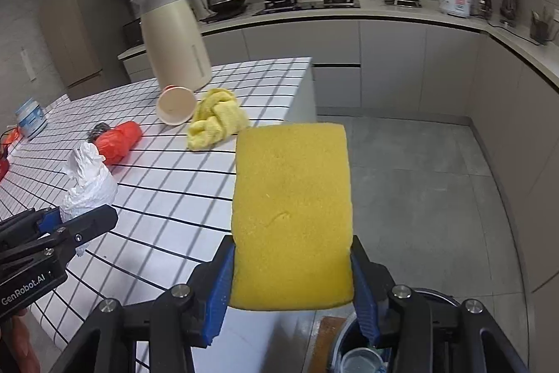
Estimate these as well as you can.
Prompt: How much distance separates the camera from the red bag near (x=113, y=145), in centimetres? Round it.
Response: Approximately 32 cm.

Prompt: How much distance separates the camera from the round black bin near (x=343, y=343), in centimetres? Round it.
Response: Approximately 30 cm.

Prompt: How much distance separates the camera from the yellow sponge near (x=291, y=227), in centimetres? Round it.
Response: Approximately 11 cm.

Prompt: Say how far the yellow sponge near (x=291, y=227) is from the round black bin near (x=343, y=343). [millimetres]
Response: Approximately 298 mm.

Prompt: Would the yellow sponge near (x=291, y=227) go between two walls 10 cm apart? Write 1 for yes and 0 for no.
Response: 1

